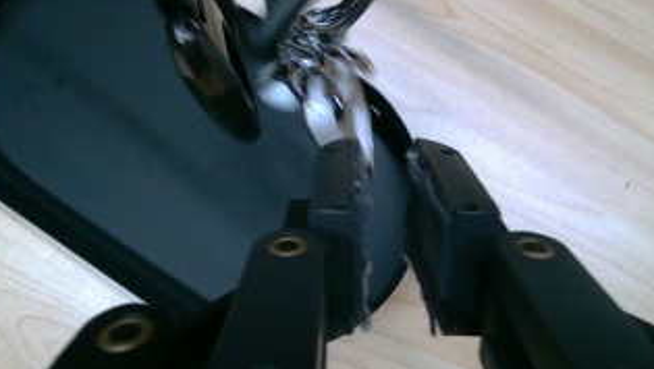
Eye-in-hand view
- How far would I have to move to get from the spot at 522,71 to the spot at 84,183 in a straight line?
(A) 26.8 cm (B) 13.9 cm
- A
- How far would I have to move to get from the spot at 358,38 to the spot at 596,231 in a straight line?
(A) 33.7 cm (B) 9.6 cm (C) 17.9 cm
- C
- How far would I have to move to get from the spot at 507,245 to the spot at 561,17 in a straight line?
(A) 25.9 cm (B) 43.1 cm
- A
